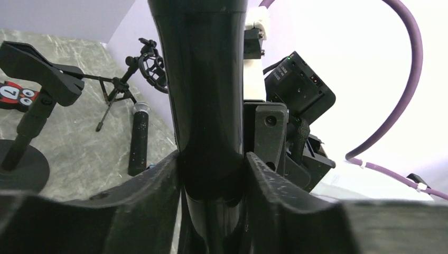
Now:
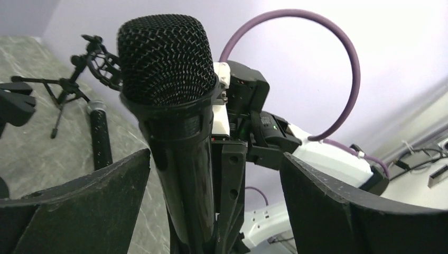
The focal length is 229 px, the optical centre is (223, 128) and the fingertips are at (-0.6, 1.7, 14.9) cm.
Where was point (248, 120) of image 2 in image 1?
[294, 125]
